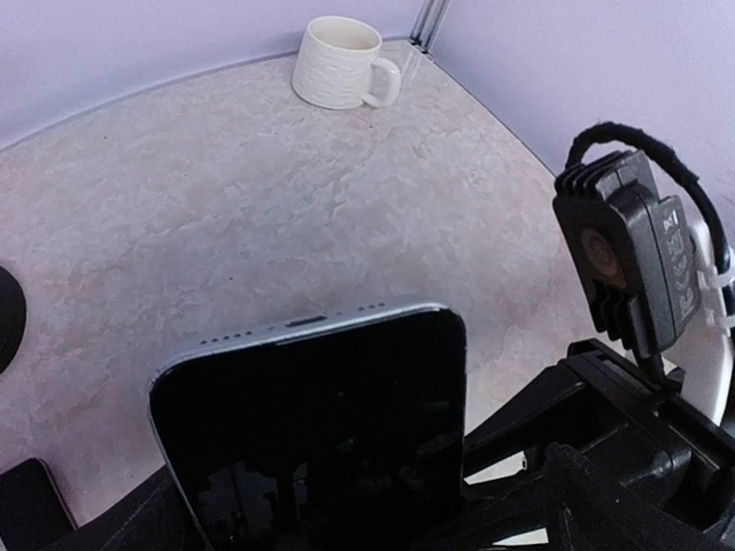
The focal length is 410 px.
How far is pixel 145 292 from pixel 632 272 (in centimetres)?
32.5

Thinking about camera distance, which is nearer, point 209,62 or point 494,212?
point 494,212

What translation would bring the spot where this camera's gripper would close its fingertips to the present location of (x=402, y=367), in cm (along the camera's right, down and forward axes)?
(0.6, -3.2, -1.1)

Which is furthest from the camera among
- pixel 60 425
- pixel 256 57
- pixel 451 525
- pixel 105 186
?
pixel 256 57

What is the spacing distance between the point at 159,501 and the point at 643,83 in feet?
1.999

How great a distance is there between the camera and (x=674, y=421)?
0.324ft

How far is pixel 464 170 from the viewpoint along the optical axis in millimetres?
462

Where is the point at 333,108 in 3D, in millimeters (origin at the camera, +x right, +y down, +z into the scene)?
(-42, -200, 456)

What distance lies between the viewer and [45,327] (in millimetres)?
257

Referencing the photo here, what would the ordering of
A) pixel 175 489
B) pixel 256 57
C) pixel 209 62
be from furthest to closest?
pixel 256 57 > pixel 209 62 > pixel 175 489

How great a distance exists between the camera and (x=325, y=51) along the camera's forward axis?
39.3 centimetres

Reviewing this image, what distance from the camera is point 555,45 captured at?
1.586 feet

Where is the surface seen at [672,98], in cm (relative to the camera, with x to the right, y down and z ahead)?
(39.0, -22.9, 38.3)

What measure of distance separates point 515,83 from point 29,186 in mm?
677

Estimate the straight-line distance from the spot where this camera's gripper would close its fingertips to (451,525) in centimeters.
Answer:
2.9

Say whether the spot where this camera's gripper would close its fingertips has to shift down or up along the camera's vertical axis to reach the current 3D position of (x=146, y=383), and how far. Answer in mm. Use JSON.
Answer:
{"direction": "down", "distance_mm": 29}

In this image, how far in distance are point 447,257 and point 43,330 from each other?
14.68 inches

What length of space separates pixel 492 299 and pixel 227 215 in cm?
26.0

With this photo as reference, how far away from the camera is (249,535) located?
0.269 feet

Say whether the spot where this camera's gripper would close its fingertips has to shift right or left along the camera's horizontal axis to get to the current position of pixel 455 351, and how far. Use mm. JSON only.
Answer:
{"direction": "right", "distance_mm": 18}

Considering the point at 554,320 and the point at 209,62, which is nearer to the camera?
the point at 554,320

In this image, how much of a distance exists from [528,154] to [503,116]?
0.141 meters

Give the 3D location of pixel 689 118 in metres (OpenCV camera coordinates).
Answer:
(0.410, -0.201, 0.376)

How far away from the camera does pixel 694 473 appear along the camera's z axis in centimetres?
8.1

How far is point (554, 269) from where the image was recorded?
42.2cm

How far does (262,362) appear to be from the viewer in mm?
73

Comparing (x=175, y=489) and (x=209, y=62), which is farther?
(x=209, y=62)
